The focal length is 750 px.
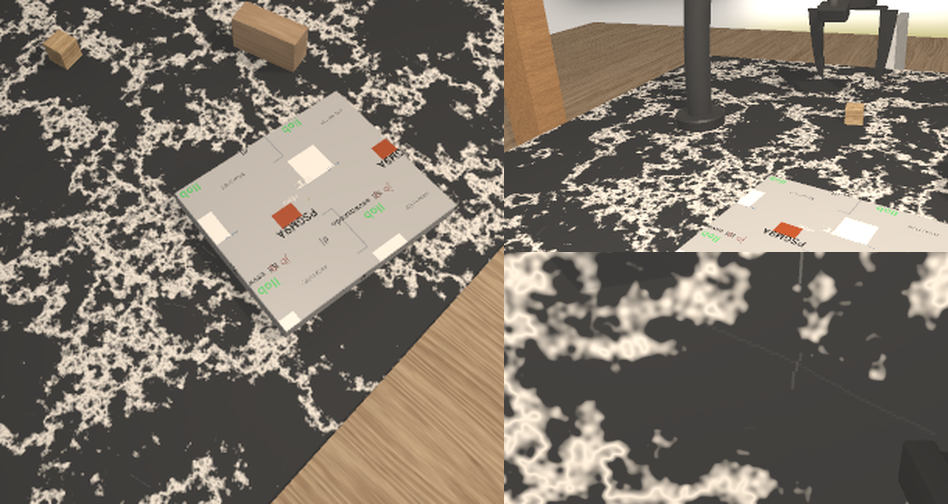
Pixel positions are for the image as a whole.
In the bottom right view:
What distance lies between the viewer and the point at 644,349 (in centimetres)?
18.7

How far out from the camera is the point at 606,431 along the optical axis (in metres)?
0.195

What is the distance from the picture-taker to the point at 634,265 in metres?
0.179

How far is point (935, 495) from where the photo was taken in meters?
0.116

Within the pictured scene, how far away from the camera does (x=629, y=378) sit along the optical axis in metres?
0.190

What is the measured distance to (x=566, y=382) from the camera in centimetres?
19.0

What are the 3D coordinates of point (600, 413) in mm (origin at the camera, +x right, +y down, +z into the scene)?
(-33, 9, 193)

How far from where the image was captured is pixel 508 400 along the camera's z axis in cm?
19.1

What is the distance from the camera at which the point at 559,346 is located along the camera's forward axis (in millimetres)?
186

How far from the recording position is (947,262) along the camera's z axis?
182 mm
